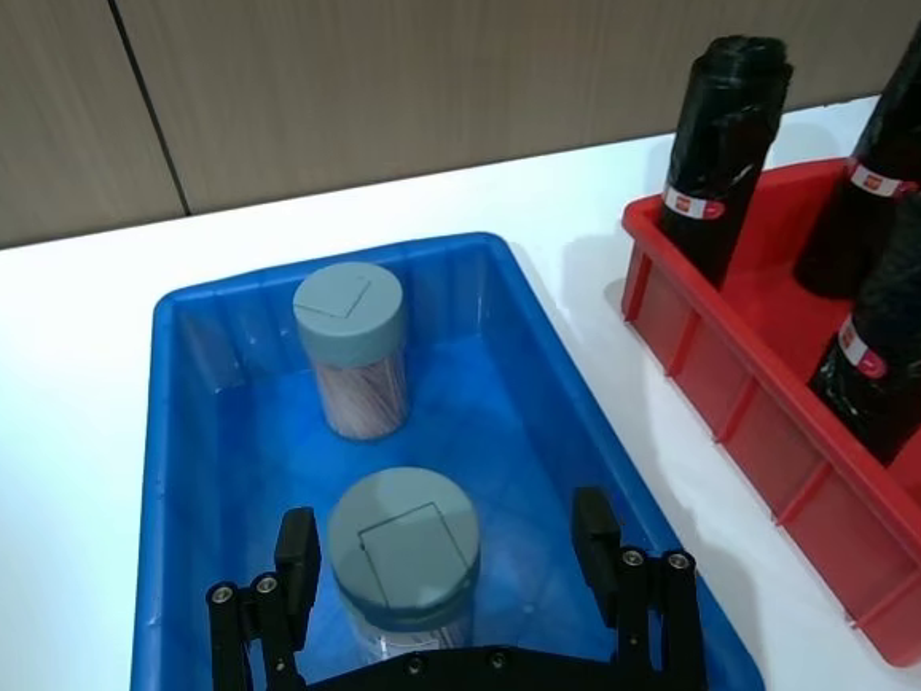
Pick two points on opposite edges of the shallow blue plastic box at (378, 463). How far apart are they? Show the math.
Actual size: about 17.2 cm
Edges: (143, 489), (616, 438)
Size in pixels = sqrt((616 - 143)^2 + (489 - 438)^2) = 476 px
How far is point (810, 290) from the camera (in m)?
0.383
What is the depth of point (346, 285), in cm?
27.9
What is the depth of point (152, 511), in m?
0.215
